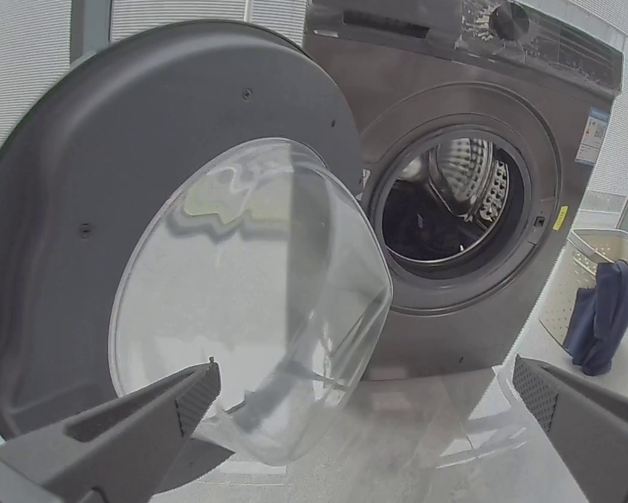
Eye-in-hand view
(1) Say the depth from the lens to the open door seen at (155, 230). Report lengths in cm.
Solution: around 16.8 cm
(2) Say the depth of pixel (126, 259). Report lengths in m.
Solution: around 0.158 m
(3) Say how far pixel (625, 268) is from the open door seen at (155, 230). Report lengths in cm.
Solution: around 97.8 cm
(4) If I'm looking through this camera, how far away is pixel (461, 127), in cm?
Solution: around 41.9 cm
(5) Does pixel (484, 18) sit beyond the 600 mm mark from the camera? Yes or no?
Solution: no
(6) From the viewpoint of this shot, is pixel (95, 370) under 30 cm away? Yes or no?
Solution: yes
